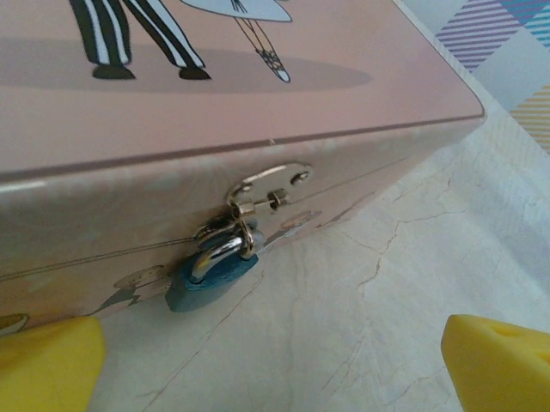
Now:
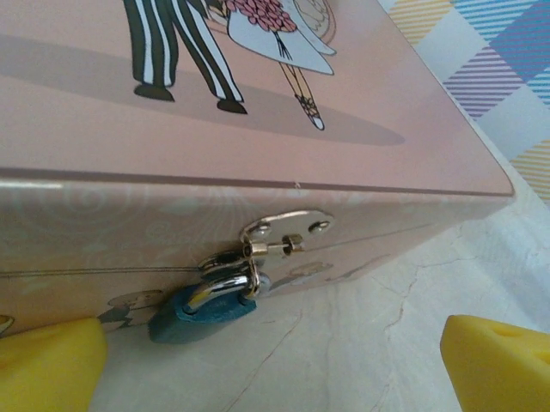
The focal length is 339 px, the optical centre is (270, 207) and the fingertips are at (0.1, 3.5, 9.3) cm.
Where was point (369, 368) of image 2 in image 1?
[339, 326]
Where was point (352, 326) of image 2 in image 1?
[321, 285]
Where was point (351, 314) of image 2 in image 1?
[319, 273]
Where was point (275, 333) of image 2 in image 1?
[232, 295]
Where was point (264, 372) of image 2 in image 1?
[219, 334]
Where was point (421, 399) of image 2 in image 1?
[397, 353]
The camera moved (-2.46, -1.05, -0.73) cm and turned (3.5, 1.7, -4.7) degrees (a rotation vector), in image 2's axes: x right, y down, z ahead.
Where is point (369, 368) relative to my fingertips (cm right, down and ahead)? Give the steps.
Same point in image 1: (339, 326)
Lens distortion: small
Corrected for the turn = (339, 326) rotated by (-3.5, -1.7, 4.7) degrees = (319, 354)
Shift in x = 319 - 369 = -50 px
Pixels from centre = 319 - 270 = 49 px
Depth = (focal length * move right - pixels from centre * move ahead) / shift = (339 * (-2.46) - 49 * (-0.73)) / (-50) = (-833.94 - (-35.77)) / (-50) = -798.17 / (-50) = 16.0 cm
Right of the camera = (x - centre x) * depth / focal length = (369 - 270) * 16.0 / 339 = 4.7 cm
Down from the camera = (y - centre y) * depth / focal length = (368 - 207) * 16.0 / 339 = 7.6 cm
From the fingertips = (right, down, depth) - fingertips = (4.7, 7.6, 16.0) - (0.1, 3.5, 9.3) = (4.6, 4.1, 6.7) cm
Is that point where the fingertips would close? no
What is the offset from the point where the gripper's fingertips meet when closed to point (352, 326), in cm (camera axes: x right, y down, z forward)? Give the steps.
Same point in image 1: (321, 285)
Lens distortion: small
Corrected for the turn = (321, 285) rotated by (-3.5, -1.7, 4.7) degrees = (304, 310)
Shift in x = 304 - 352 = -48 px
Pixels from centre = 304 - 270 = 34 px
Depth = (focal length * move right - pixels from centre * move ahead) / shift = (339 * (-2.46) - 34 * (-0.73)) / (-48) = (-833.94 - (-24.82)) / (-48) = -809.12 / (-48) = 16.9 cm
Right of the camera = (x - centre x) * depth / focal length = (352 - 270) * 16.9 / 339 = 4.1 cm
Down from the camera = (y - centre y) * depth / focal length = (326 - 207) * 16.9 / 339 = 5.9 cm
From the fingertips = (right, down, depth) - fingertips = (4.1, 5.9, 16.9) - (0.1, 3.5, 9.3) = (4.0, 2.4, 7.6) cm
Is that point where the fingertips would close? no
